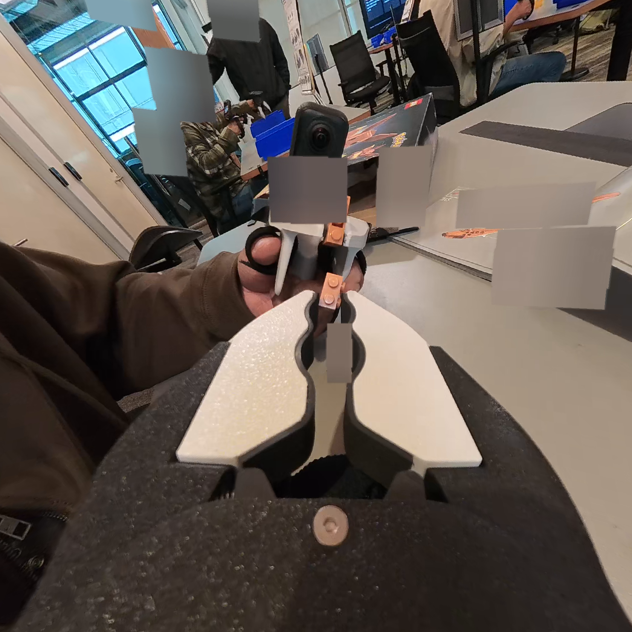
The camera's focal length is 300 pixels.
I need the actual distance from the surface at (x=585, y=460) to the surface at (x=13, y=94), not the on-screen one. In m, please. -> I'd say 4.10 metres.
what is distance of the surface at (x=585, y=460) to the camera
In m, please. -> It's 0.15 metres away.
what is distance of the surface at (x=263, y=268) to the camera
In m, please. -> Depth: 0.22 metres.
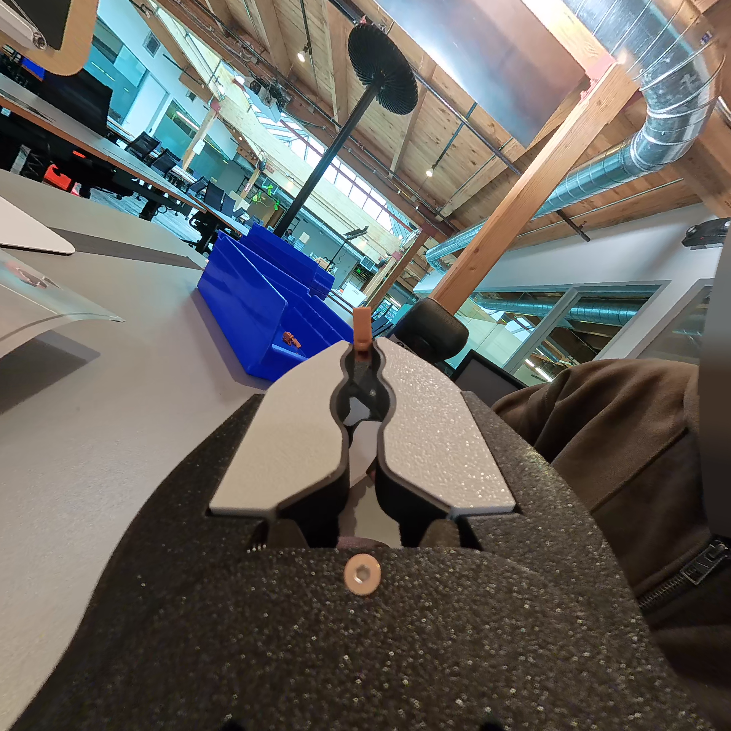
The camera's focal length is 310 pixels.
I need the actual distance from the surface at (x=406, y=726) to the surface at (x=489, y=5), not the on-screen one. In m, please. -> I'd say 2.84 metres.
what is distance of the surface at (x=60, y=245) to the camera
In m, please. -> It's 0.33 metres away.
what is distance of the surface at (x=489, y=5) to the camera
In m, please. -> Depth: 1.78 metres.
